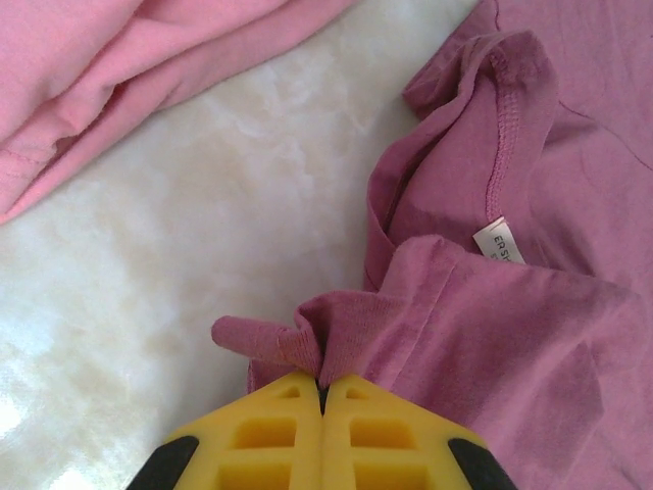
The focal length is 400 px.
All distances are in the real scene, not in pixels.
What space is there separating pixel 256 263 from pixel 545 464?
0.16m

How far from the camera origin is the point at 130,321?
5.85 inches

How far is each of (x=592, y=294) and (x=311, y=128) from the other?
5.88 inches

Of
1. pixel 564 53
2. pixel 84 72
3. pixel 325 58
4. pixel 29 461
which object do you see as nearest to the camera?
pixel 84 72

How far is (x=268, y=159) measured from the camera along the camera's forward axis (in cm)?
16.5

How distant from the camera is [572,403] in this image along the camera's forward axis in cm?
18.4

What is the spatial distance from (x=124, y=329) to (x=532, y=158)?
186 mm

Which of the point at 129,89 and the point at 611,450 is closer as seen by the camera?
the point at 129,89

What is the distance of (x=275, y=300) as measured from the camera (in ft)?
0.54

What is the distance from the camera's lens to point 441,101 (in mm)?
178

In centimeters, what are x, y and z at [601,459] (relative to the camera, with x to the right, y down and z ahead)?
(14.9, 11.2, 21.0)

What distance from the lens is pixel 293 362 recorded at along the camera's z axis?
91 mm

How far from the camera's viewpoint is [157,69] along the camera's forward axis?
131mm

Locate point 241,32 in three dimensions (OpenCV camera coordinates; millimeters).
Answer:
(-29, -79, 146)

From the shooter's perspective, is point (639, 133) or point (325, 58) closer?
point (325, 58)

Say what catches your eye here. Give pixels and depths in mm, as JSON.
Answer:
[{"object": "dusty mauve-maroon cloth t-shirt", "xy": [490, 338], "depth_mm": 162}]

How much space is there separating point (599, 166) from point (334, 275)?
0.16 metres

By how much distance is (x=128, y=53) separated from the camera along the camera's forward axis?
12.0cm
